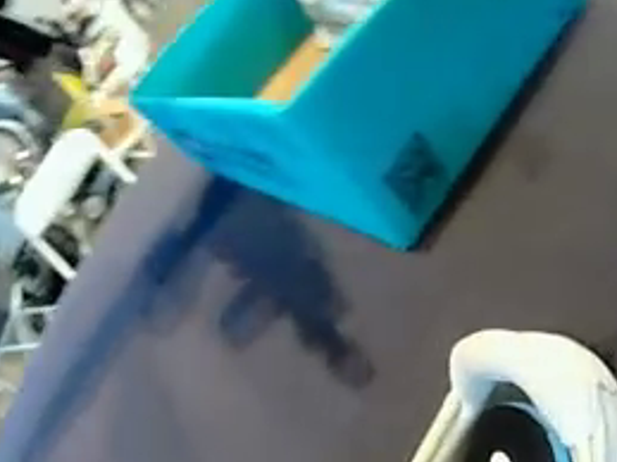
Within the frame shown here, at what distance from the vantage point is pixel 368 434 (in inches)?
11.06

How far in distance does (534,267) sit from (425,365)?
3.45 inches

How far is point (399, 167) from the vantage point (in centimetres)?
30.6

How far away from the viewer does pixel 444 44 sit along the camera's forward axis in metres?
0.30

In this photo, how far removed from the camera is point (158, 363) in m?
0.47

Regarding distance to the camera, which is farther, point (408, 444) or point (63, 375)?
point (63, 375)

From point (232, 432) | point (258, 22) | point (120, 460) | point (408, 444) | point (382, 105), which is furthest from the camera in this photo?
point (258, 22)

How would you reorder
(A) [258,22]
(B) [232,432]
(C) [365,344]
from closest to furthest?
1. (C) [365,344]
2. (B) [232,432]
3. (A) [258,22]

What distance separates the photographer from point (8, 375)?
265.6cm

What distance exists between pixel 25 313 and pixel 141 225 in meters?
2.24

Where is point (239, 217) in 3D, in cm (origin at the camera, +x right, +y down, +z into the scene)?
(-7.0, -1.4, 50.6)

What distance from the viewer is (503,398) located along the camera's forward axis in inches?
5.60

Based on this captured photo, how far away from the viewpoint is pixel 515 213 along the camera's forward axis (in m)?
0.30

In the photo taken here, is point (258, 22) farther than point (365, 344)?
Yes

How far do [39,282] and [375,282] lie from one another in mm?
2983

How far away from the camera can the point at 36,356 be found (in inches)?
29.26

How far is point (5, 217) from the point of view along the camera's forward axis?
2.81 meters

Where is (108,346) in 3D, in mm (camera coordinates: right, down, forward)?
(-246, 128, 562)

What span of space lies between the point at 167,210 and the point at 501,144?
437 millimetres

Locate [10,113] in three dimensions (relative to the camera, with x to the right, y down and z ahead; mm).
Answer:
(-1956, -842, 2809)

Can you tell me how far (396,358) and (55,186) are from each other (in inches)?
66.60

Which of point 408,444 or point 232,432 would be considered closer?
point 408,444

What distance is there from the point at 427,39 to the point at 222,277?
0.933 ft
